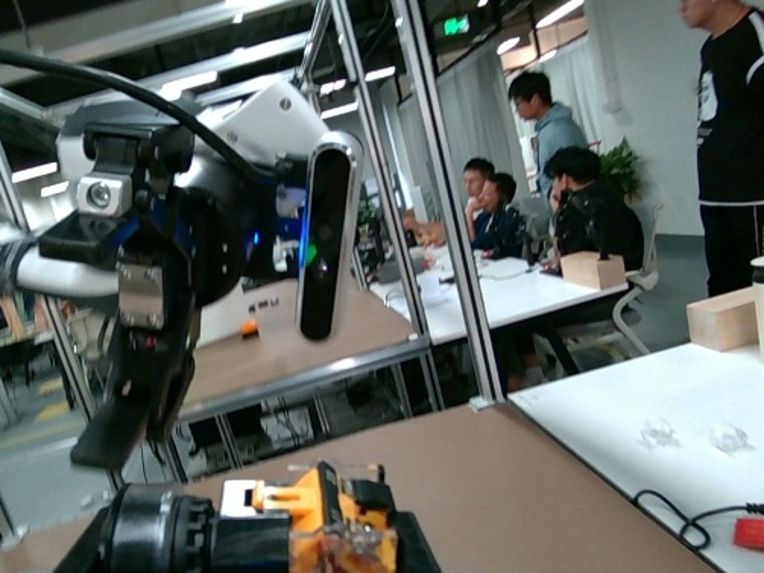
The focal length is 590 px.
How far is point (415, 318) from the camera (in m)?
2.024
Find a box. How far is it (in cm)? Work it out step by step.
Pixel: (725, 319)
Edges: (717, 296), (730, 348)
Span in the image = √((730 − 717)² + (348 − 296)²) = 54 px
True span ≈ 11.6 cm
Depth = focal length × true span ÷ span in the image = 590 × 11.6 ÷ 54 = 126.7 cm
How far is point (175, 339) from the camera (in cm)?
30.6
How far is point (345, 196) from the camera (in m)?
0.286
